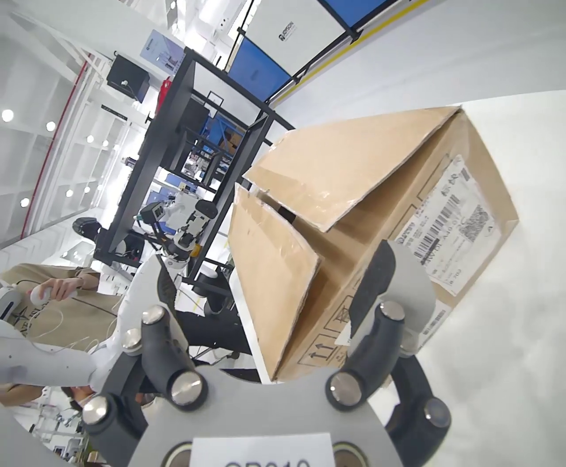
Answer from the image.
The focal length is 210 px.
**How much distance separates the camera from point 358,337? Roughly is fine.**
3 in

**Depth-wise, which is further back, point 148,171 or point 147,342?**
Point 148,171

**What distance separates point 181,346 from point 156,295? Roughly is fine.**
1 in

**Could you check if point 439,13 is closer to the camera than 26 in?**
No

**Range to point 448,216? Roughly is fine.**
6 in

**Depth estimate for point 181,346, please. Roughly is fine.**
3 in

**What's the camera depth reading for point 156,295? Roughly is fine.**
4 in

